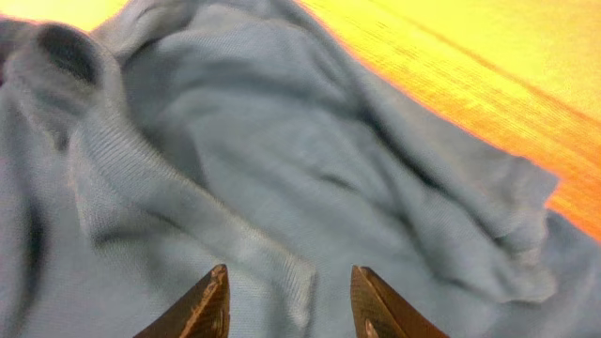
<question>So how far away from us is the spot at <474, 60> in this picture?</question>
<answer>approx. 24.5 cm</answer>
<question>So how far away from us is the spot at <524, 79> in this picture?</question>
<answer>approx. 25.4 cm</answer>
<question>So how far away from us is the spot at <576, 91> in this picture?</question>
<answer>approx. 25.7 cm</answer>
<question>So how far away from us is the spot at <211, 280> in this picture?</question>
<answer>approx. 7.9 cm</answer>
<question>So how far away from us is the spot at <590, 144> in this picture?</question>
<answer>approx. 25.7 cm</answer>
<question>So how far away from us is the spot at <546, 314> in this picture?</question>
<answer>approx. 18.3 cm</answer>
